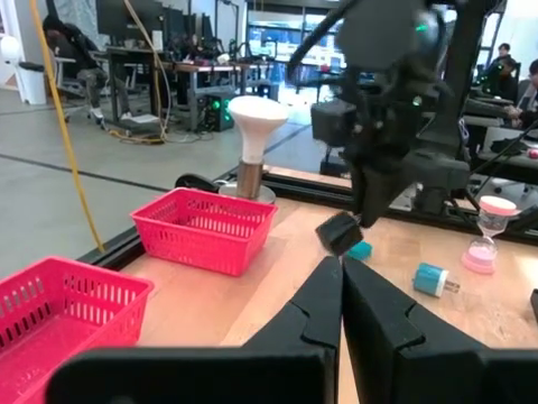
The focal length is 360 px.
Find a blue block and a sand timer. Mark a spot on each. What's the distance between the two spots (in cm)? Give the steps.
Blue block: at (365, 250), depth ≈ 49.6 cm
Sand timer: at (498, 209), depth ≈ 46.2 cm
Difference in the image plane ≈ 17.4 cm
Depth difference = 49.6 − 46.2 = 3.4 cm
Distance = √(difference in the image plane² + depth difference²) = √(17.4² + 3.4²) = 17.7 cm
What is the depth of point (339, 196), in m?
0.662
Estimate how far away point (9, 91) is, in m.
5.403
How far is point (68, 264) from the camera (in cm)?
31.9
